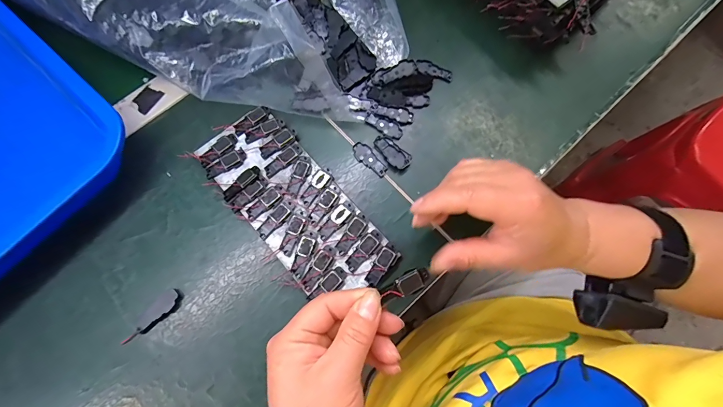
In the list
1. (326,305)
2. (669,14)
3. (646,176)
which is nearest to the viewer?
(326,305)

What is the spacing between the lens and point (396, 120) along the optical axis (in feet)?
1.080

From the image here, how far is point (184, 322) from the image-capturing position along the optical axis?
0.277 meters

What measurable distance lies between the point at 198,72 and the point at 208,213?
5.14 inches

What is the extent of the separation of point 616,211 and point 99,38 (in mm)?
461

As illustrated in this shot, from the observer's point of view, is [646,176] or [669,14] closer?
[669,14]

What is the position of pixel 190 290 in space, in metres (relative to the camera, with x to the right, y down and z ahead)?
(-0.143, 0.073, 0.287)

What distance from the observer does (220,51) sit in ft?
1.014

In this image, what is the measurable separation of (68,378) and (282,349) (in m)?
0.196

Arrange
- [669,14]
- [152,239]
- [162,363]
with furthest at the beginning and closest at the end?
[669,14] > [152,239] > [162,363]

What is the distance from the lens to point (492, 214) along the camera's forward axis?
223 millimetres

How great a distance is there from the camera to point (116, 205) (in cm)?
31.4

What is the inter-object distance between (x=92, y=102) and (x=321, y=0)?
245mm

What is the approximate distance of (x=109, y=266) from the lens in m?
0.295

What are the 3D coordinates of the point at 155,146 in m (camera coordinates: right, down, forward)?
(-0.197, -0.055, 0.327)

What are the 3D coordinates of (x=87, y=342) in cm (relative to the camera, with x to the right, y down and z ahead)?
(-21.9, 11.1, 27.4)

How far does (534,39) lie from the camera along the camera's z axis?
348 mm

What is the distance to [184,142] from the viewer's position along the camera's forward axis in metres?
0.328

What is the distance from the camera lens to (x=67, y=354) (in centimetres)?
27.2

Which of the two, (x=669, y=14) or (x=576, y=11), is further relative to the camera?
(x=669, y=14)

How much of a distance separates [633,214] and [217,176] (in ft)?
1.123

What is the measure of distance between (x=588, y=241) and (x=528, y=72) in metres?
0.195
